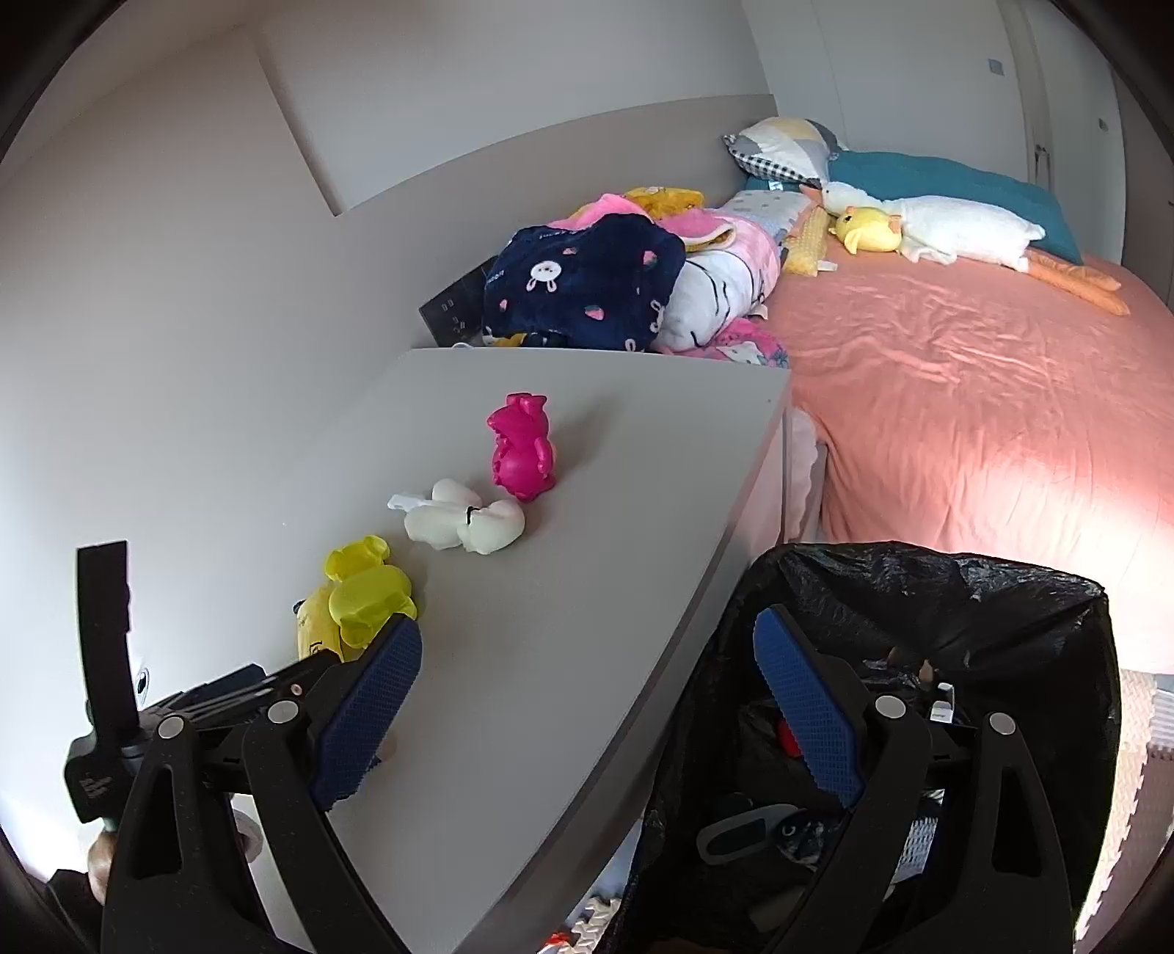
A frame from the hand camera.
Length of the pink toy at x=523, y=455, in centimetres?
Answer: 6.7cm.
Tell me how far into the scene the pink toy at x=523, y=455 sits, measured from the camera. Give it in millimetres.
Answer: 260mm.
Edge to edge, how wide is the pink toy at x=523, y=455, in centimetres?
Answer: 3.3cm.
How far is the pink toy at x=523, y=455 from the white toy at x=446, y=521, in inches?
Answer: 2.4in.
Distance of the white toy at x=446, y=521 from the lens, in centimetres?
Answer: 26.0cm.
